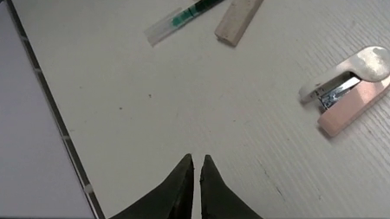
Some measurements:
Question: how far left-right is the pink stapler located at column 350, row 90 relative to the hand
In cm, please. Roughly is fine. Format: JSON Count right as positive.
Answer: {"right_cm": 10}

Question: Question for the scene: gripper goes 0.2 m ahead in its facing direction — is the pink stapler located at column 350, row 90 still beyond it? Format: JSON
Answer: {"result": false}

